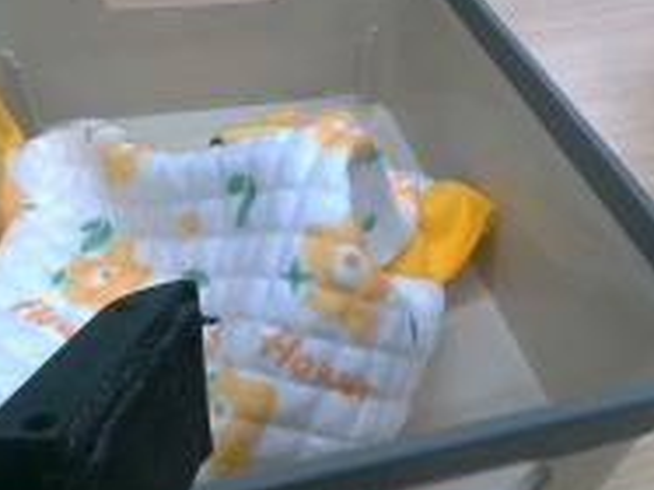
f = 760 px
Which is at less depth: the bin at [631, 257] or point [557, 414]?
A) point [557, 414]
B) the bin at [631, 257]
A)

Which is at less depth: point [603, 467] or point [575, 369]?
A) point [603, 467]
B) point [575, 369]
A)

Which is at less depth: point [309, 271] or point [582, 194]?
A) point [582, 194]
B) point [309, 271]
B)

Which is at less depth: point [438, 449] or point [477, 313]?
A) point [477, 313]
B) point [438, 449]
B)

How far do you reckon the bin at [631, 257] is from point [557, 414]?
A) 0.07 meters
B) 0.03 meters
A)

